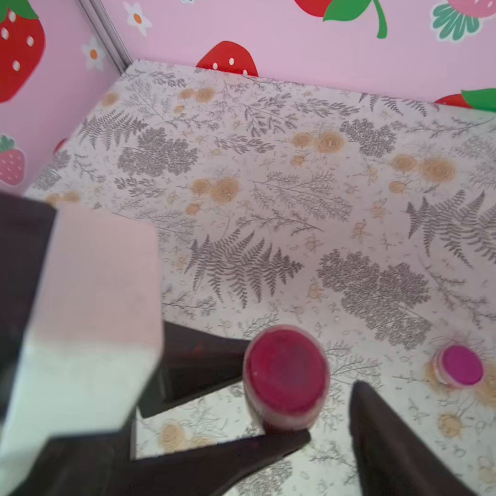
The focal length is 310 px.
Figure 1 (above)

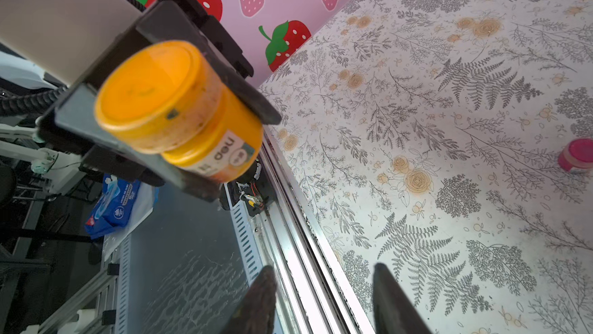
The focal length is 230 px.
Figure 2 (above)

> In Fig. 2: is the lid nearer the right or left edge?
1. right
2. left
2
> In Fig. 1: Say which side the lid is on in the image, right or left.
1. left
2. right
2
